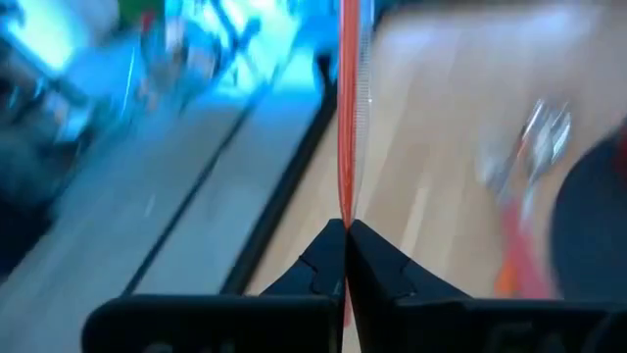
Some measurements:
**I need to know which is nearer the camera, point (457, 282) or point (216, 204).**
point (457, 282)

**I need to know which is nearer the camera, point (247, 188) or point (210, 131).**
point (247, 188)

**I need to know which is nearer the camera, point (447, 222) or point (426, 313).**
point (426, 313)

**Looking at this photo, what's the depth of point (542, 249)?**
approximately 10.8 inches

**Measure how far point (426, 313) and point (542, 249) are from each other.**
approximately 11.6 inches

